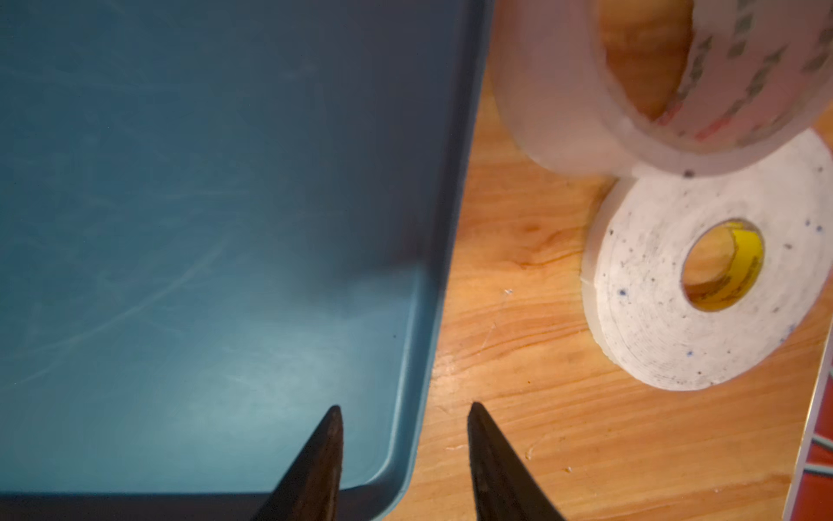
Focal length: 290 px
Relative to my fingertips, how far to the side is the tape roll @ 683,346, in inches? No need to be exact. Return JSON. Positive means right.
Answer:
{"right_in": 5}
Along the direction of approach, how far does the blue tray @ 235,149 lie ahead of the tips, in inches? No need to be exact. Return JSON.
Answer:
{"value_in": 2}
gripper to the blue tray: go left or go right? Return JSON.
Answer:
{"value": "left"}
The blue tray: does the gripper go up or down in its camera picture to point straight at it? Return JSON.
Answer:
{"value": "up"}
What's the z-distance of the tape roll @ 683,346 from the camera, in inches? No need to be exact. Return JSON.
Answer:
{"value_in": 6}
